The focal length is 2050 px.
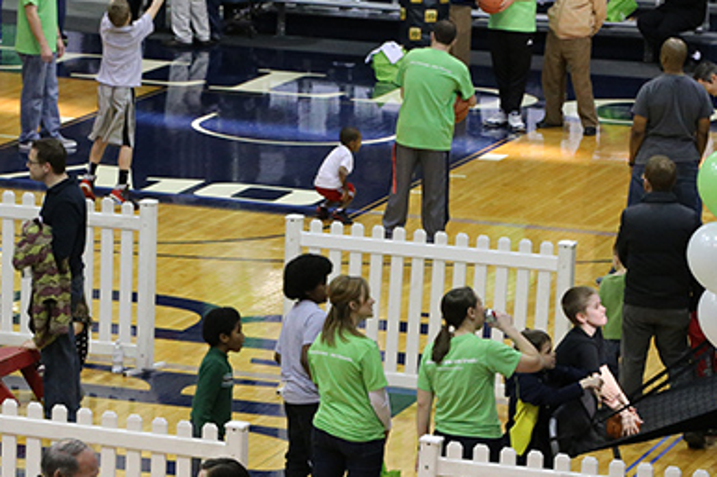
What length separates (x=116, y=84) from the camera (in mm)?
16818

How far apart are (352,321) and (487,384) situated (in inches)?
25.8

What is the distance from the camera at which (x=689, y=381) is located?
33.7 ft

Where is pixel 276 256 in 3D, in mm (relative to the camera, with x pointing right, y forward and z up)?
(-624, 15598, -135)

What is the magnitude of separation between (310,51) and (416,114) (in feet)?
33.9

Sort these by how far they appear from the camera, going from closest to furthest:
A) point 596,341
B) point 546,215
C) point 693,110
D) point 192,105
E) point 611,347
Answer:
point 596,341 < point 611,347 < point 693,110 < point 546,215 < point 192,105

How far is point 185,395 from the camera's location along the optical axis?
1230 centimetres

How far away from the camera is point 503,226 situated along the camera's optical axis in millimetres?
16413

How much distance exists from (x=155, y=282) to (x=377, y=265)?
1792mm

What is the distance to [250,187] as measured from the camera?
710 inches

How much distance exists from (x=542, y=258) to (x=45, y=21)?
719 centimetres

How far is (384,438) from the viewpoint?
911cm

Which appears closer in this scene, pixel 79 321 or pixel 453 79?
pixel 79 321

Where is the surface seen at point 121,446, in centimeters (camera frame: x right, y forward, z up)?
(-102, 882, -90)

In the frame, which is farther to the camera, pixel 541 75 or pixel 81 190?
pixel 541 75

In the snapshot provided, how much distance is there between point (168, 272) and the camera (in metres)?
15.0

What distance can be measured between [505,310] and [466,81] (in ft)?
7.68

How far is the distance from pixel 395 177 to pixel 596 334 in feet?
16.9

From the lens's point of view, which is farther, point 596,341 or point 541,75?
point 541,75

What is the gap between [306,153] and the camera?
64.0ft

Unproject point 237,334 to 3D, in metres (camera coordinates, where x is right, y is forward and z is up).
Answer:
(-0.56, 9.45, -0.44)

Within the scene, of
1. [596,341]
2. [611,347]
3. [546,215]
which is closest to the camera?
[596,341]

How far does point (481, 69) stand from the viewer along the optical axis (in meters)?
24.3
